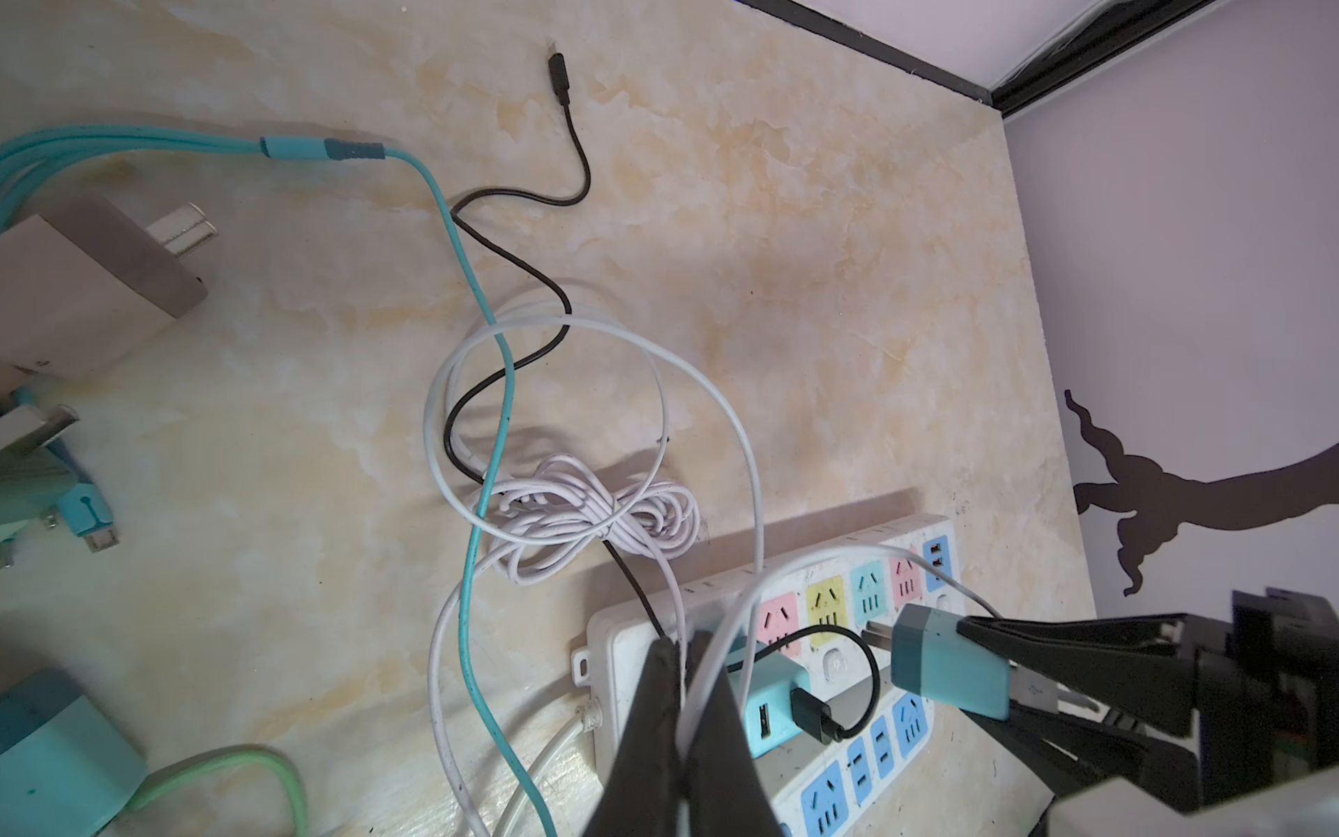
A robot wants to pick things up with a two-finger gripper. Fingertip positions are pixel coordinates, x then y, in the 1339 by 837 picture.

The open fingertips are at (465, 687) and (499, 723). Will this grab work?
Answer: No

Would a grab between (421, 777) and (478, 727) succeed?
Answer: No

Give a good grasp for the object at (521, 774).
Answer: [[456, 741], [515, 688]]

